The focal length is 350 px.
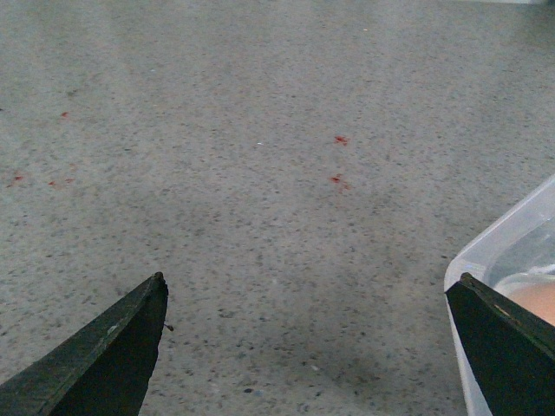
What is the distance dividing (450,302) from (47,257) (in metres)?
0.23

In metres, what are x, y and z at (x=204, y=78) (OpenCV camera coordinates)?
(-0.072, -0.134, 0.342)

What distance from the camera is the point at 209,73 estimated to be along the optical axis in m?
0.35

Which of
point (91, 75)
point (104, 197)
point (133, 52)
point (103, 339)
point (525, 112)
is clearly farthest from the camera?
point (133, 52)

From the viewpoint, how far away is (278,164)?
0.871 ft

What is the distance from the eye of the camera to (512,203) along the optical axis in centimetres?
24.1

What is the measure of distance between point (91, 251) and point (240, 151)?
12.9cm

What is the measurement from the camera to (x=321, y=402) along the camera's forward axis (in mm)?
166

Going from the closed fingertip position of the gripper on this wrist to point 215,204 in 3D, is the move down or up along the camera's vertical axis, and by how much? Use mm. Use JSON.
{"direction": "up", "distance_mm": 27}

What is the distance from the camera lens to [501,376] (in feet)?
0.26

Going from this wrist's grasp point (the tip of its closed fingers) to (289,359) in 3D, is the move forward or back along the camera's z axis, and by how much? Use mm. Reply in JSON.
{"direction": "forward", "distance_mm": 77}

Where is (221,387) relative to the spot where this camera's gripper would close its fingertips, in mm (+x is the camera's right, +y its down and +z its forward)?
(-36, 65, 69)

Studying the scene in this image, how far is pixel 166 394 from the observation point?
0.555 feet

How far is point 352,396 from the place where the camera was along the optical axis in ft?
0.55

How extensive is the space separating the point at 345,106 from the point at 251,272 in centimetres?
18.4

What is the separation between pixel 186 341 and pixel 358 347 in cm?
9.1

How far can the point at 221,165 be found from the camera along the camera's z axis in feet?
0.87

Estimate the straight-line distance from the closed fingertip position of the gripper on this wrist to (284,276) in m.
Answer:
0.11

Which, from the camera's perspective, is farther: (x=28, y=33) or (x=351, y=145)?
(x=28, y=33)

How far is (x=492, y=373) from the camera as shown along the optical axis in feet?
0.27

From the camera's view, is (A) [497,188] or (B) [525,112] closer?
(A) [497,188]

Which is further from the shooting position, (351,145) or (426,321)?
(351,145)

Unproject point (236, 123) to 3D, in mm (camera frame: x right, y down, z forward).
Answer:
(-35, -77, 297)

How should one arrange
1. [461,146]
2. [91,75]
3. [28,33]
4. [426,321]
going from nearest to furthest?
[426,321] < [461,146] < [91,75] < [28,33]

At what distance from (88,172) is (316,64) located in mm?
241

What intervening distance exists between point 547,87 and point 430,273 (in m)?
0.26

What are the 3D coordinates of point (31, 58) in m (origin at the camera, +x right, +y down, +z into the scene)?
(-0.264, -0.167, 0.370)
